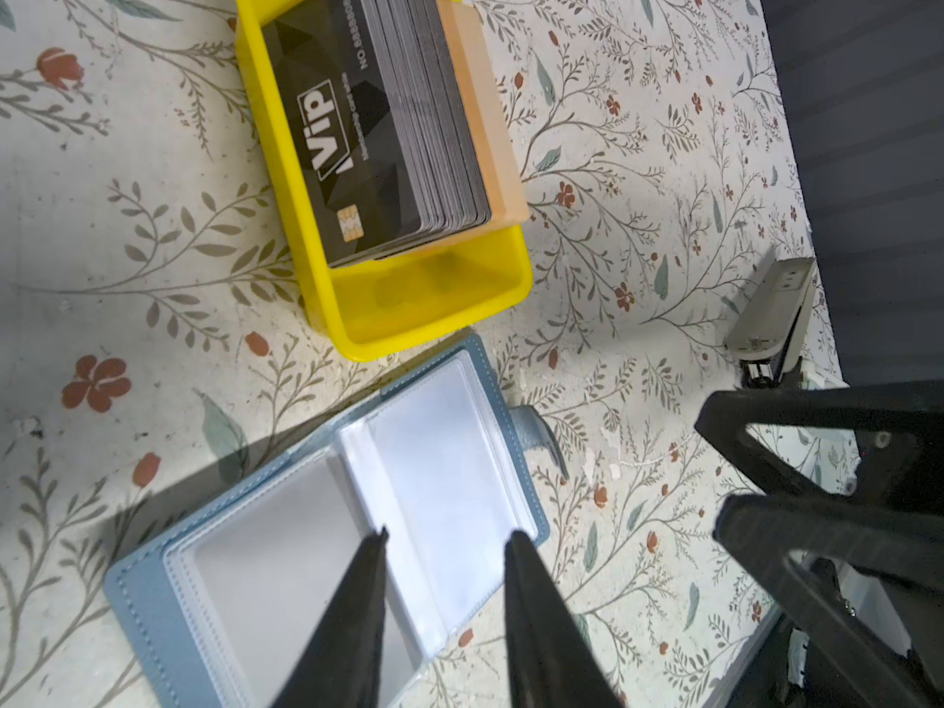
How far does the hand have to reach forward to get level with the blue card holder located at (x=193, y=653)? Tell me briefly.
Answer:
Around 0.7 inches forward.
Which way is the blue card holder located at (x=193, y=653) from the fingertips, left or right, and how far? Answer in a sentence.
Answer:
It's 3.0 inches to the left.
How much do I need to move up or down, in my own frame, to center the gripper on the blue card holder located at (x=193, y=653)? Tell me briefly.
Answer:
About 2.7 inches down.
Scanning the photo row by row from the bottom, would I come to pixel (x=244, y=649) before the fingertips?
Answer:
Yes.
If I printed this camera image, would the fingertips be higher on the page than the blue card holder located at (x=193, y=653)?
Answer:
Yes.
